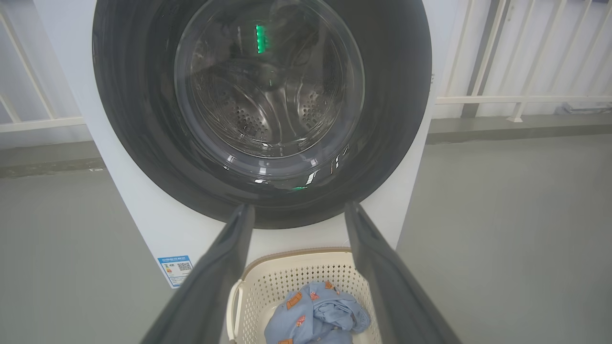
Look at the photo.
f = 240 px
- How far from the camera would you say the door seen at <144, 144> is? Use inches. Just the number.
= 13.3
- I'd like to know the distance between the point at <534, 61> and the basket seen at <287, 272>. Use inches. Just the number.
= 64.9
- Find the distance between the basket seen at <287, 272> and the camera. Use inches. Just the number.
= 19.8
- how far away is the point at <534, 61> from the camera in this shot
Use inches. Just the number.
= 47.1
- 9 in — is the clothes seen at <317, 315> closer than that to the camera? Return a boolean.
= False
